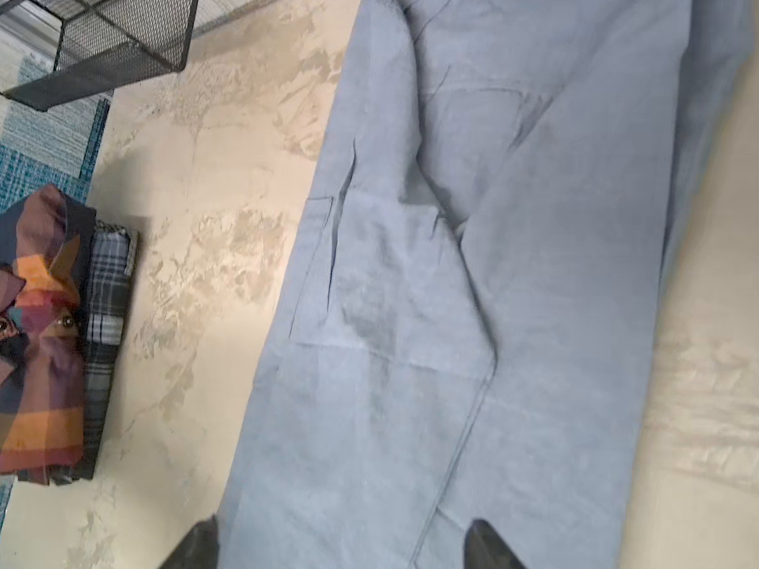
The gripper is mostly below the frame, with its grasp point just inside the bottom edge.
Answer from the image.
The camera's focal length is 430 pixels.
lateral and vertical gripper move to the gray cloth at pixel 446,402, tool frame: right 6.8 centimeters, down 8.0 centimeters
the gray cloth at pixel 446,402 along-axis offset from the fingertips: 14.9 centimeters
